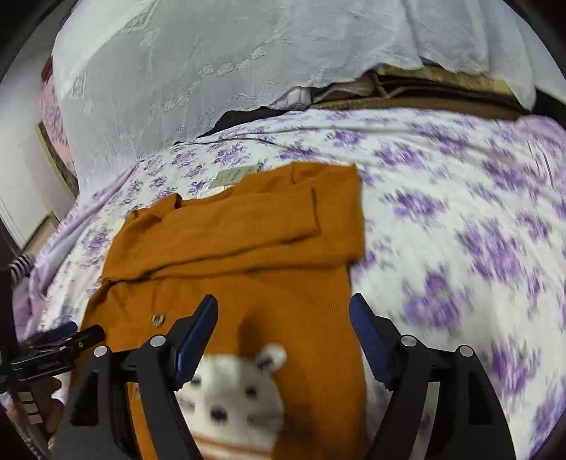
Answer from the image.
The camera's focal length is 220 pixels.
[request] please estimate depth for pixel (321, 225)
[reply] about 17.4 cm
